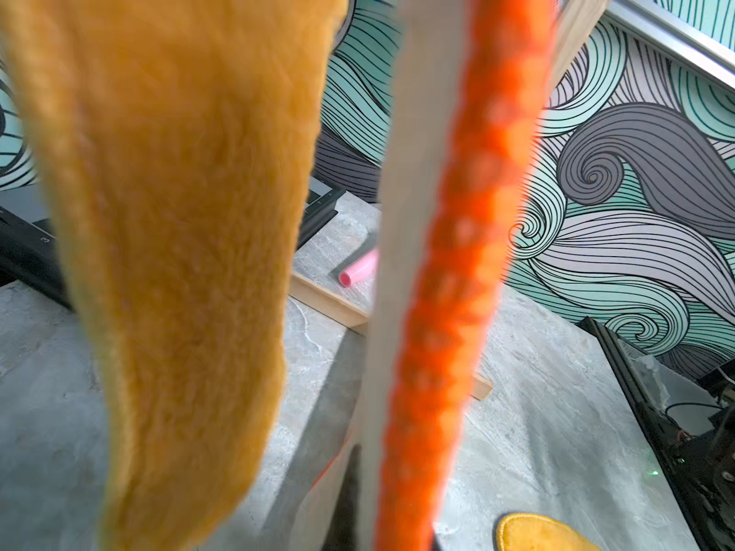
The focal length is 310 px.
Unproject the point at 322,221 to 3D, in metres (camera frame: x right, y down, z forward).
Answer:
(-0.068, -0.077, 0.477)

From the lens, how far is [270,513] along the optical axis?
20.6 cm

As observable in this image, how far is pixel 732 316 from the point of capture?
1.943ft

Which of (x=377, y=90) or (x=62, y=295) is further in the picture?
(x=377, y=90)

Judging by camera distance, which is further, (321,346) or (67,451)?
(321,346)

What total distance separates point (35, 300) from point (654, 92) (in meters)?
0.80

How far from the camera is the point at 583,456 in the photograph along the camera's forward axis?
0.36 metres

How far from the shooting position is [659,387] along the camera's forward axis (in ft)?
1.79

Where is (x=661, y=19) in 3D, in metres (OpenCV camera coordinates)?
(0.413, -0.337, 0.426)

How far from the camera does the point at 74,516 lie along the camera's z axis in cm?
17.2

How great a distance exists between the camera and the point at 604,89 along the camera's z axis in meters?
0.49

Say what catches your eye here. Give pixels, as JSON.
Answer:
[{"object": "mustard yellow insole", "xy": [171, 238]}]

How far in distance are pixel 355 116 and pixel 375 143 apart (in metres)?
0.06

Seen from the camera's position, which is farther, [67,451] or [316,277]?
[316,277]

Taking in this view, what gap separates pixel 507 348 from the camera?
0.46 metres

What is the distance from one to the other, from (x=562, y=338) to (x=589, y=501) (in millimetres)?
287

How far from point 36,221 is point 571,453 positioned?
0.56 meters

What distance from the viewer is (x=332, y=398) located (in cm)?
28.2
